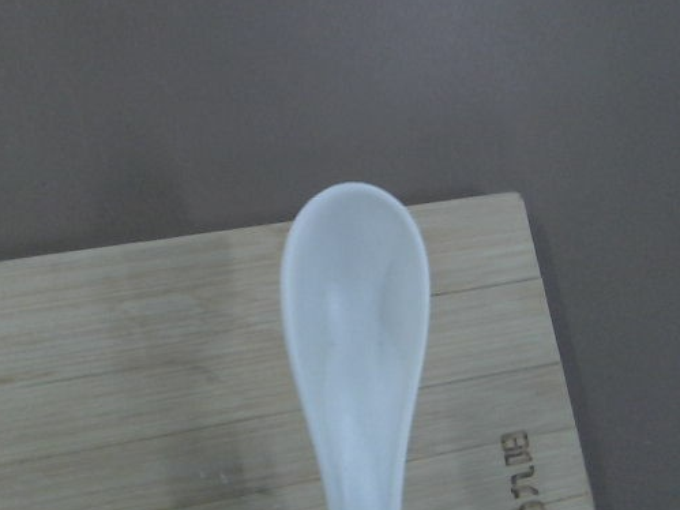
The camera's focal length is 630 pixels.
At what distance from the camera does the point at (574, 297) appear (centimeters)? 26.8 cm
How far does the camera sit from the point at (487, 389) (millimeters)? 229 mm
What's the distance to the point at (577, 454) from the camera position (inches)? 9.1 in
